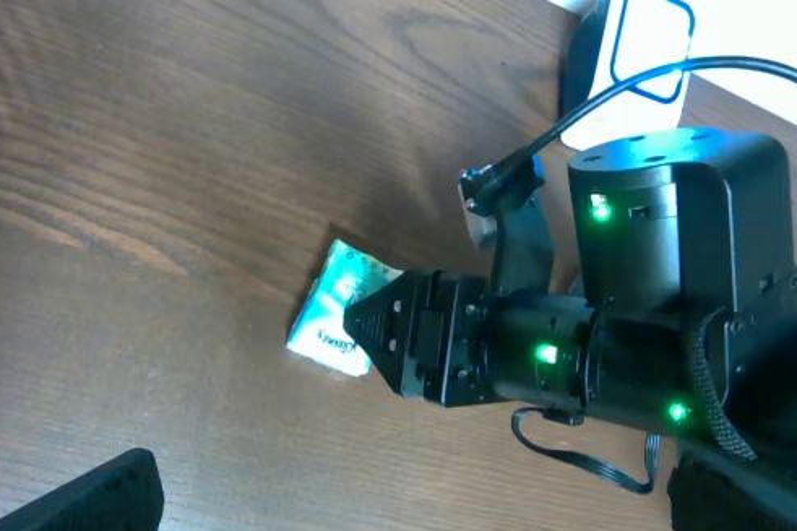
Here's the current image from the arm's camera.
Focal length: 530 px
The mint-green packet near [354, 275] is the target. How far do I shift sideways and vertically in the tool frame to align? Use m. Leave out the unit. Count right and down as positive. -0.037, 0.066
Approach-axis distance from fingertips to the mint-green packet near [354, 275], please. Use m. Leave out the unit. 0.238
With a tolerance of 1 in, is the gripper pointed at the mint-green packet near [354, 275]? No.
